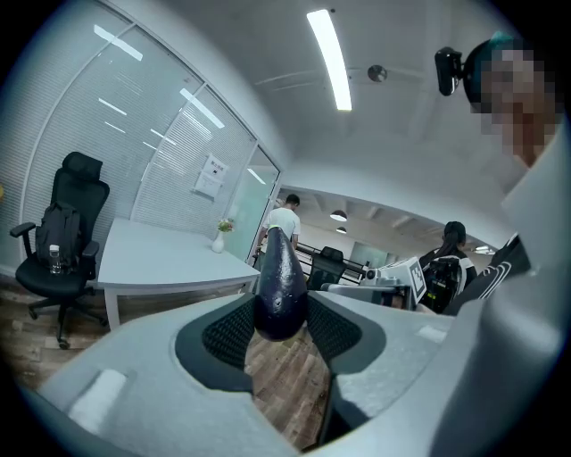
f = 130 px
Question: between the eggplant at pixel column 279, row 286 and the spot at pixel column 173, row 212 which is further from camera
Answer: The spot at pixel column 173, row 212

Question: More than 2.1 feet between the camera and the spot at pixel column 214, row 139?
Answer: Yep

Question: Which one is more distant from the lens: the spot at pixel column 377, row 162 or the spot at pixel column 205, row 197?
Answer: The spot at pixel column 377, row 162

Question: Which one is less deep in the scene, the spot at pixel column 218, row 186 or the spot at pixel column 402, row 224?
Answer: The spot at pixel column 218, row 186

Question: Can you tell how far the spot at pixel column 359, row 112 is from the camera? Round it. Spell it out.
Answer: Six feet

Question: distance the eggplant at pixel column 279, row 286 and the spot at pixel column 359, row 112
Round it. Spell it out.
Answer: Eleven feet

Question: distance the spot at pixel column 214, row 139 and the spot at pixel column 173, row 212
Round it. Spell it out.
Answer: Three feet

